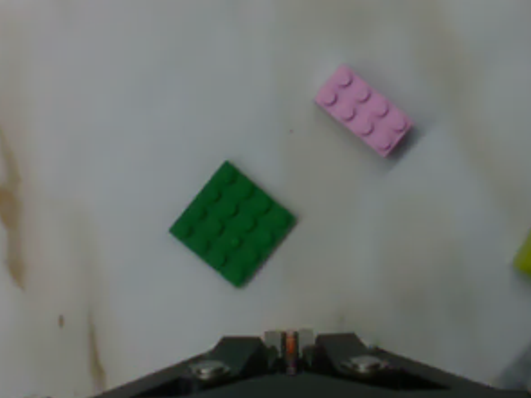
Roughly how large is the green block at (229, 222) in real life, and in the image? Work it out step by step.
Physical span ≈ 3.2 cm
Edges: (196, 195), (269, 254)
Apparent span = sqrt((269 - 196)^2 + (254 - 195)^2) = 94 px
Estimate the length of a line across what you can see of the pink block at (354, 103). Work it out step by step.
Physical span ≈ 3.1 cm
Edges: (328, 82), (399, 140)
Apparent span = sqrt((399 - 328)^2 + (140 - 82)^2) = 92 px
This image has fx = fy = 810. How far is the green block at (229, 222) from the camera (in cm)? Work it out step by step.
Depth = focal length * physical span / apparent span = 810 * 3.2 / 94 = 27.6 cm
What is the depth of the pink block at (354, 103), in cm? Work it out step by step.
Depth = focal length * physical span / apparent span = 810 * 3.1 / 92 = 27.3 cm
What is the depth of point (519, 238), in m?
0.280
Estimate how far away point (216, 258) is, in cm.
28.1
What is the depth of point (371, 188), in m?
0.283
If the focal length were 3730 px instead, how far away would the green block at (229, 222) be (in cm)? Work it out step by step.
Depth = focal length * physical span / apparent span = 3730 * 3.2 / 94 = 127.0 cm
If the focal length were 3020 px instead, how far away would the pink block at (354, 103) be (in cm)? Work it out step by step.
Depth = focal length * physical span / apparent span = 3020 * 3.1 / 92 = 101.8 cm
